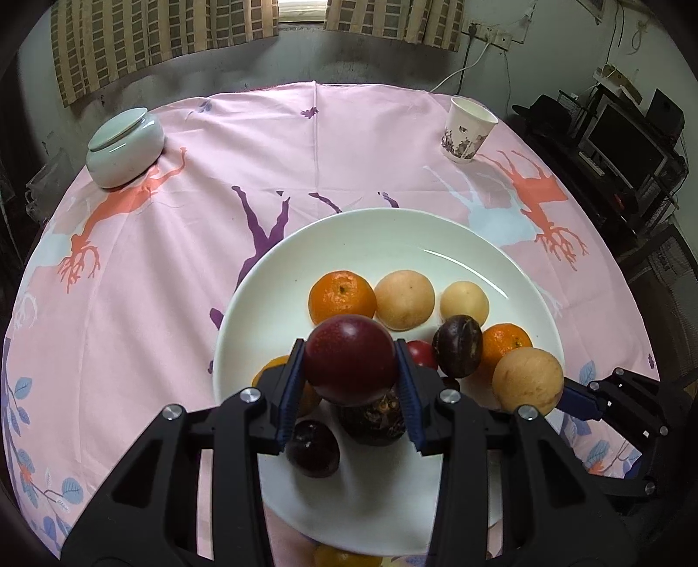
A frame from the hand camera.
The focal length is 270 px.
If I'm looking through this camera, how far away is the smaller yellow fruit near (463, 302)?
7.0in
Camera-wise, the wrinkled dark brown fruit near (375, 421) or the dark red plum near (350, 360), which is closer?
the dark red plum
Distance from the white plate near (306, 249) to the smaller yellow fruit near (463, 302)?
4.8in
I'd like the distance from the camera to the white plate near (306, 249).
7.8in
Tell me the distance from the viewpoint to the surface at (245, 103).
15.3in
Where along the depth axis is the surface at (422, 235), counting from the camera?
8.8in
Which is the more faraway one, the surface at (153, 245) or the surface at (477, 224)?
the surface at (477, 224)
